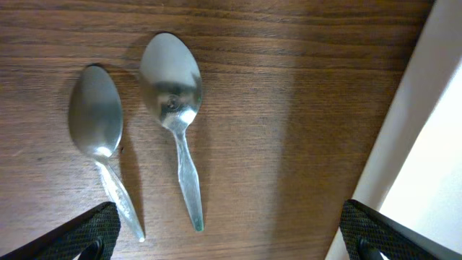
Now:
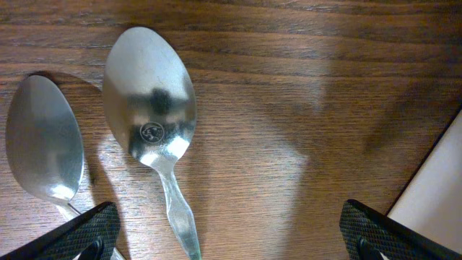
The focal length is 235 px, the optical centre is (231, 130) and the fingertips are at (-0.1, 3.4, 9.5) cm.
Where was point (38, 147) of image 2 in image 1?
[91, 119]
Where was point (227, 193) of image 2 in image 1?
[225, 163]
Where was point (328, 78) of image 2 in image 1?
[295, 69]
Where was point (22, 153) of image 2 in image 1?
[78, 123]
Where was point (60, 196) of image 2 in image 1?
[102, 155]
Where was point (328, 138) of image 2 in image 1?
[300, 116]
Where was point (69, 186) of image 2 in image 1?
[109, 148]
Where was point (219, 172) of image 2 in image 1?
[219, 144]
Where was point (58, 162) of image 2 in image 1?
[103, 130]
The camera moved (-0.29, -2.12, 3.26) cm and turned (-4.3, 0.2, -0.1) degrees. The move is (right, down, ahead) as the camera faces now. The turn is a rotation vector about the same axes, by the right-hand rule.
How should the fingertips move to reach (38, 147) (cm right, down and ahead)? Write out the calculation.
Match in image 1: (91, 119)
Lens distortion: small
Corrected for the turn = (91, 119) rotated by (4.3, -0.2, 0.1) degrees = (89, 101)
Shift in x = 89 - 38 = 51 px
Pixels from centre = 89 - 231 = -142 px
Depth = (focal length * move right - pixels from centre * move ahead) / shift = (235 * (-0.29) - (-142) * 3.26) / 51 = (-68.15 - (-462.92)) / 51 = 394.77 / 51 = 7.7 cm
Right of the camera = (x - centre x) * depth / focal length = (38 - 231) * 7.7 / 235 = -6.3 cm
Down from the camera = (y - centre y) * depth / focal length = (147 - 130) * 7.7 / 235 = 0.6 cm
Offset = (right, down, depth) - fingertips = (-6.3, 0.6, 7.7) - (-0.1, 3.4, 9.5) = (-6.2, -2.8, -1.8) cm
Is that point where the fingertips would close? no
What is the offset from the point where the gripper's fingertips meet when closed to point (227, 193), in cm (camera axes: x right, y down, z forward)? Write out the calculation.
Match in image 1: (225, 163)
Lens distortion: small
Corrected for the turn = (225, 163) rotated by (4.3, -0.2, 0.1) degrees = (224, 145)
Shift in y = 145 - 193 = -48 px
Pixels from centre = 145 - 130 = 15 px
Depth = (focal length * move down - pixels from centre * move ahead) / shift = (235 * (-2.12) - 15 * 3.26) / (-48) = (-498.2 - 48.9) / (-48) = -547.1 / (-48) = 11.4 cm
Right of the camera = (x - centre x) * depth / focal length = (227 - 231) * 11.4 / 235 = -0.2 cm
Down from the camera = (y - centre y) * depth / focal length = (193 - 130) * 11.4 / 235 = 3.1 cm
Offset = (right, down, depth) - fingertips = (-0.2, 3.1, 11.4) - (-0.1, 3.4, 9.5) = (-0.1, -0.3, 1.9) cm
Is that point where the fingertips would close? no
